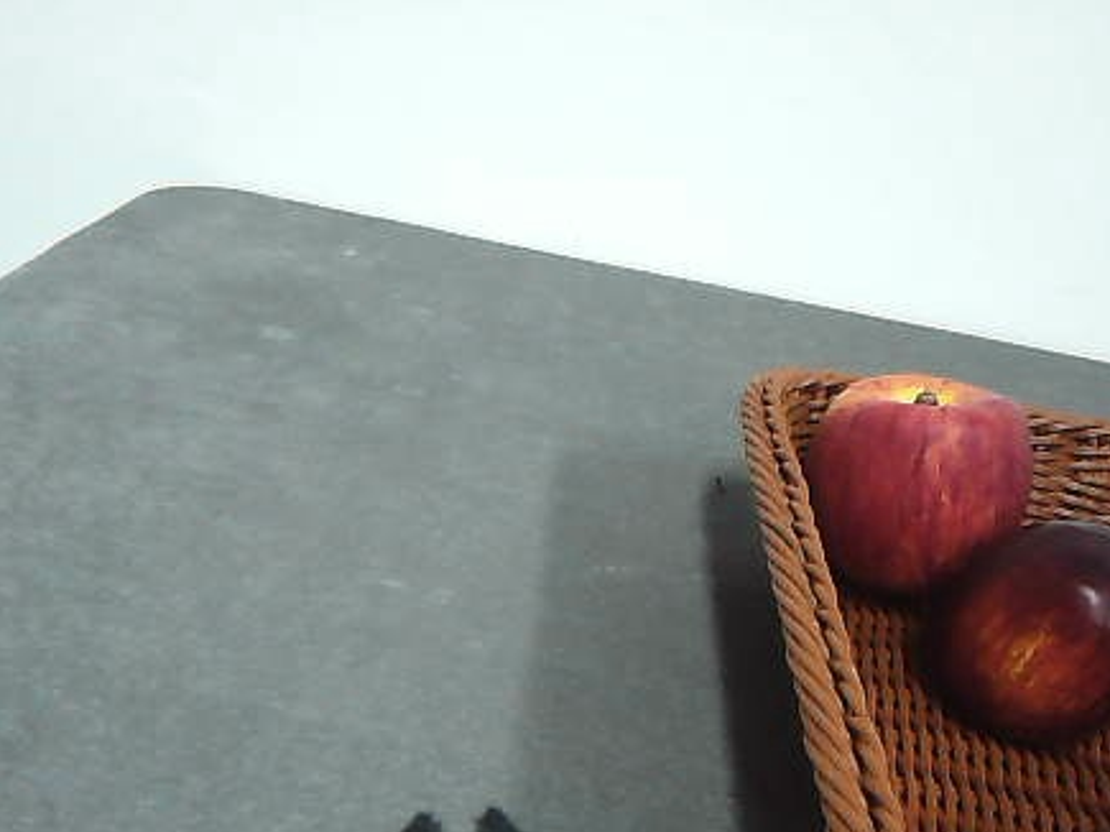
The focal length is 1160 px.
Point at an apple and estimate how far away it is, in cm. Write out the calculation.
Pixel: (919, 458)
Opposite edges: (918, 376), (918, 590)
Apparent size = 590 - 376 = 214 px
Physical size ~ 7.0 cm
Depth = focal length * physical size / apparent size = 1160 * 7.0 / 214 = 37.9 cm
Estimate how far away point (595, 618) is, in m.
0.38
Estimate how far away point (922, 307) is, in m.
0.71
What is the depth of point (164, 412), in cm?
45.7
